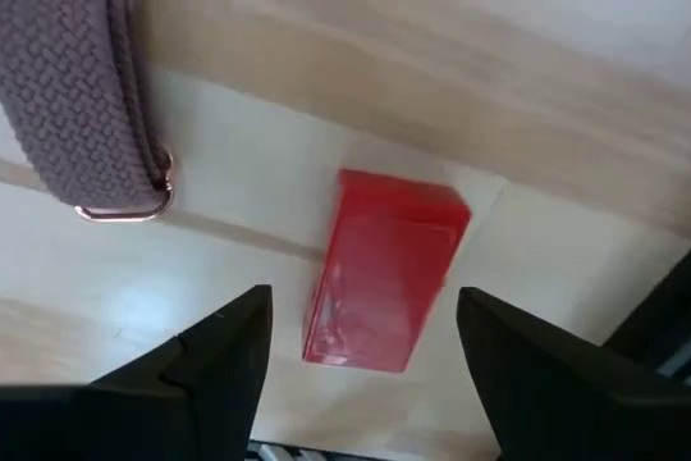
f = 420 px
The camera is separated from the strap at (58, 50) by 77 millimeters.
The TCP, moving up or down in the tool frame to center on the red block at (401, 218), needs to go 22 millimeters up.
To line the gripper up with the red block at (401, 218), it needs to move 8 millimeters right.
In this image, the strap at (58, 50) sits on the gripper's left.
